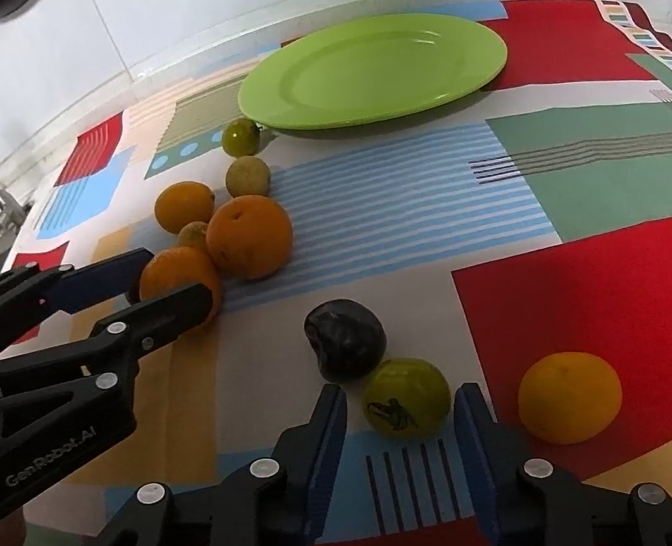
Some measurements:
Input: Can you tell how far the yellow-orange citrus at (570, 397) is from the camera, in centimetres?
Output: The depth is 9.7 centimetres.
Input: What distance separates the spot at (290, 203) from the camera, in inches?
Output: It's about 8.7 inches away.
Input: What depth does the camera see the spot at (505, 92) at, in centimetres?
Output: Estimated at 23.9 centimetres.
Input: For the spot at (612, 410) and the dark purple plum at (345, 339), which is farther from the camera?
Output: The farther one is the dark purple plum at (345, 339).
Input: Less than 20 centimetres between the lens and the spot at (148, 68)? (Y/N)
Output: N
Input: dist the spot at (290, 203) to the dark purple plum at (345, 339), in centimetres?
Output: About 11.1 centimetres.
